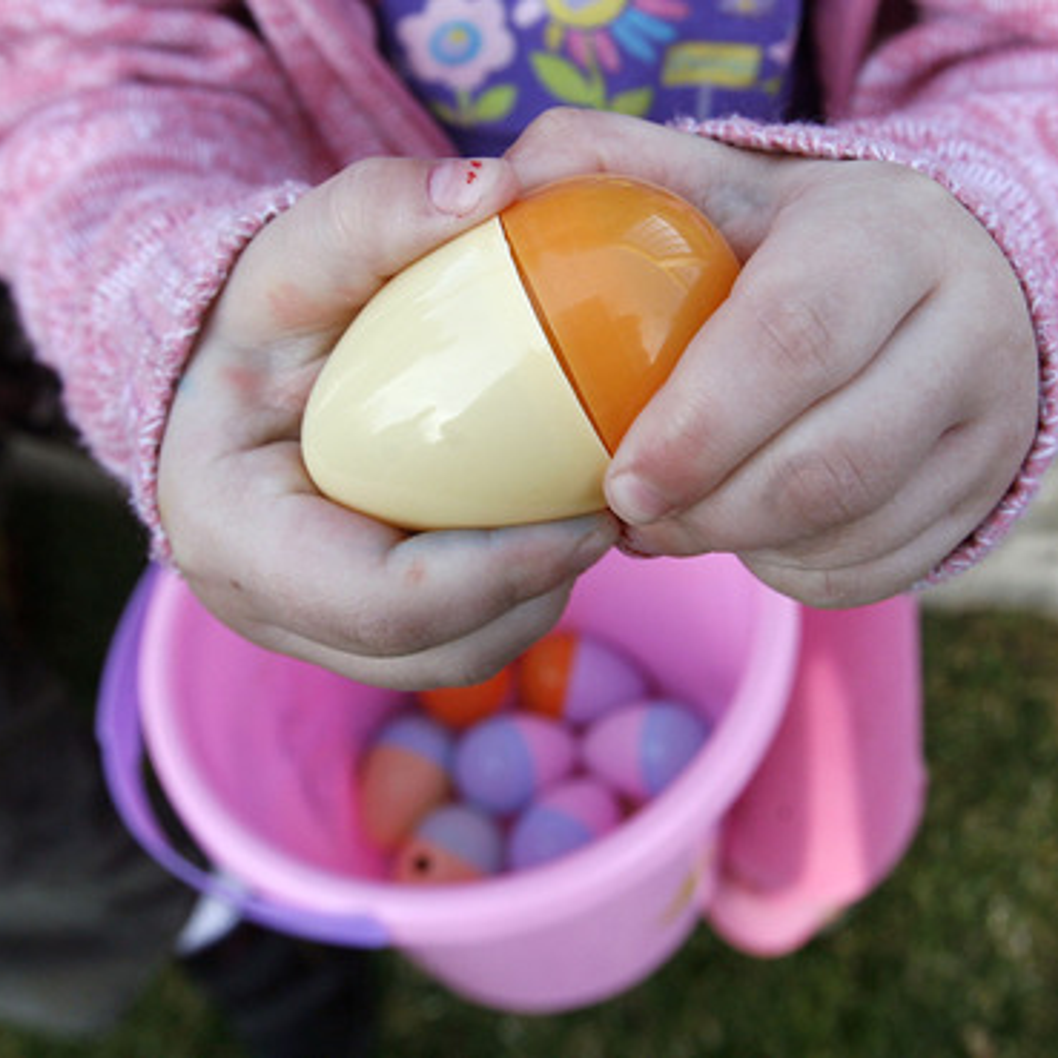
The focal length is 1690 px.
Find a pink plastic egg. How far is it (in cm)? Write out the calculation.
Pixel: (402, 778)
Edges: (377, 844), (428, 718)
Span in pixels = sqrt((428 - 377)^2 + (844 - 718)^2) = 136 px
True span ≈ 3.9 cm
Distance = focal length * true span / span in pixels = 1690 * 3.9 / 136 = 48.5 cm
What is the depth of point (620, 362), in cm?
27.0
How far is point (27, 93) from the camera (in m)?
0.366
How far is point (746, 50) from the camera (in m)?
0.373
